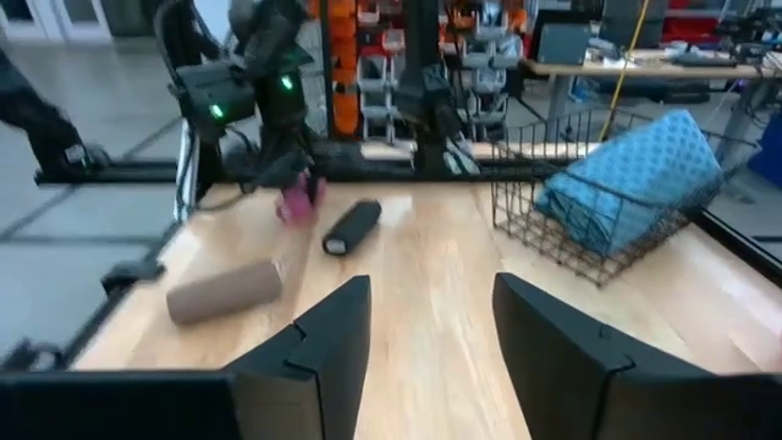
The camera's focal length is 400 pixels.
Prompt: Give the lateral move that would center the gripper on the brown roll.
Response: Measured left/right from the fingertips, the brown roll sits 17.8cm left.

Prompt: Does the robot need to move its hand up or down, as its camera sees things, to point at the brown roll?
Response: From the wrist cam's viewpoint, getting the tool on the brown roll means going down.

